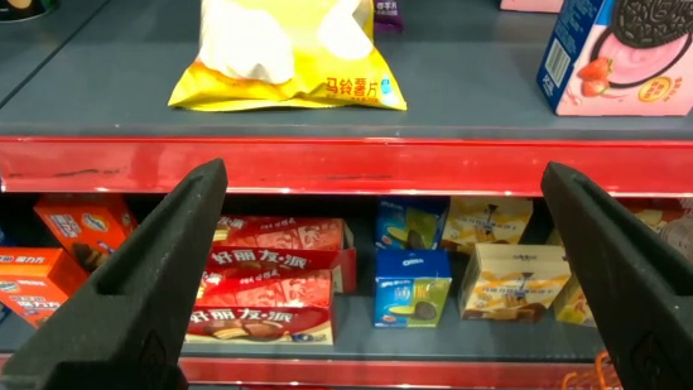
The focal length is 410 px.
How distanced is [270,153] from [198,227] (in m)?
0.193

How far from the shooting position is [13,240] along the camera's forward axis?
638 millimetres

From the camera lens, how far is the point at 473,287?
53.0 cm

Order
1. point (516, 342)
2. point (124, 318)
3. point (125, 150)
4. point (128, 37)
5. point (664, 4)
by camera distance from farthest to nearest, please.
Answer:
point (516, 342), point (128, 37), point (125, 150), point (664, 4), point (124, 318)

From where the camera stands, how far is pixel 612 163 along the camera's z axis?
0.281 m

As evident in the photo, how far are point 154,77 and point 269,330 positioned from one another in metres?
0.406

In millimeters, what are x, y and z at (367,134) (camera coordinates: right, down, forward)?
(15, -42, 284)

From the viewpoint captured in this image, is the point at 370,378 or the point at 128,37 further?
the point at 370,378

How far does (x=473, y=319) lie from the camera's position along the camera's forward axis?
0.600 meters

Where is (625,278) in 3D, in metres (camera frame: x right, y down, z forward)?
(0.056, 0.017, 0.081)

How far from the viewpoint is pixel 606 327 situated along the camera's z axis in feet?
0.292

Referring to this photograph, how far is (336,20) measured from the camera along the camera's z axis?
26.4cm

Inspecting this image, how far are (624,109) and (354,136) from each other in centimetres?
19.2

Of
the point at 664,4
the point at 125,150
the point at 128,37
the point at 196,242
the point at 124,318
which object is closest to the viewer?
the point at 124,318

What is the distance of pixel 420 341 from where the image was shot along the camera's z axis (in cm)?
59.6

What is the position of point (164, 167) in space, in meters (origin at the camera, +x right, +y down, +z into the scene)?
(-0.129, -0.020, 0.295)

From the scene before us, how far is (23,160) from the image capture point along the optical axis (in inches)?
11.71

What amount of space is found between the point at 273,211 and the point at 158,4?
30.5 cm

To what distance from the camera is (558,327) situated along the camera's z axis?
577mm

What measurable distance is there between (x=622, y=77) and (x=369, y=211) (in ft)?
1.671

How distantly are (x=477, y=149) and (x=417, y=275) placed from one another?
0.866 feet

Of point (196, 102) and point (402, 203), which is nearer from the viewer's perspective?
point (196, 102)

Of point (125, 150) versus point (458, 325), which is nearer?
point (125, 150)
